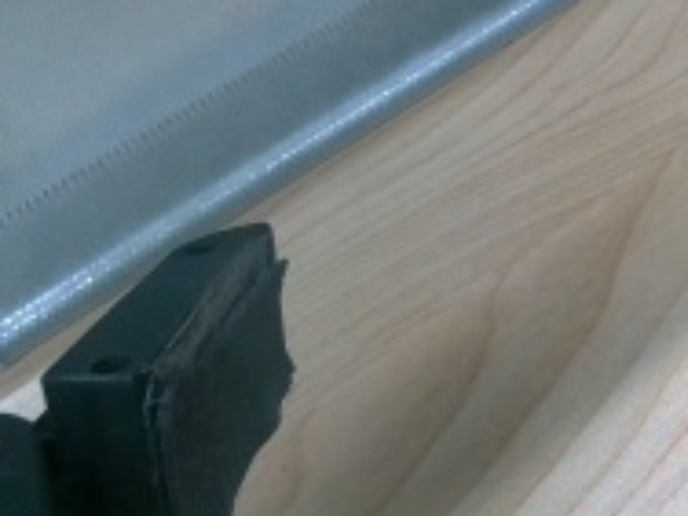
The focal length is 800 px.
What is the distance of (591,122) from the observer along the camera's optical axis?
192 mm

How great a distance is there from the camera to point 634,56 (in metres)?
0.197

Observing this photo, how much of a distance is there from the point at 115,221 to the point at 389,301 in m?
0.062

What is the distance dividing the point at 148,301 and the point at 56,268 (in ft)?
0.328

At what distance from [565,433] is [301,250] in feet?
0.237

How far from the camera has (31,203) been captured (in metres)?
0.194

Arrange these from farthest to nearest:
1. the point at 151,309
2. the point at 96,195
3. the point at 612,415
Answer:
the point at 96,195, the point at 612,415, the point at 151,309

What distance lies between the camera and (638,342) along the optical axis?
172 millimetres

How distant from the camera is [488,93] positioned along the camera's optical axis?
7.75 inches

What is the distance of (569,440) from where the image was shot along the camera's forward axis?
0.547 feet

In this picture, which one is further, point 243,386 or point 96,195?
point 96,195

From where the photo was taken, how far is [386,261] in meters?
0.184

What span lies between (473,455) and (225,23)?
0.397 feet

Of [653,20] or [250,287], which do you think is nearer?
[250,287]

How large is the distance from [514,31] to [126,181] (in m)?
0.099

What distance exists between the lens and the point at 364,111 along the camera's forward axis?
19.0 cm

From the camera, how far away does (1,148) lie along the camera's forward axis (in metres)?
0.200

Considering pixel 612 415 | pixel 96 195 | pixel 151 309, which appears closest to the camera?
pixel 151 309

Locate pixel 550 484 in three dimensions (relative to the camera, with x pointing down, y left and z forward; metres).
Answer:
(0.049, -0.044, 0.164)

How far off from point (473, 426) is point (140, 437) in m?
0.106

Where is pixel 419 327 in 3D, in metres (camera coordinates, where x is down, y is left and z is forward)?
(0.016, -0.017, 0.179)

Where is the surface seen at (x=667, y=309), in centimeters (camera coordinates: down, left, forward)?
(1.2, -7.5, 17.4)

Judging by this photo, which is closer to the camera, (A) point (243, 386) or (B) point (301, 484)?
(A) point (243, 386)
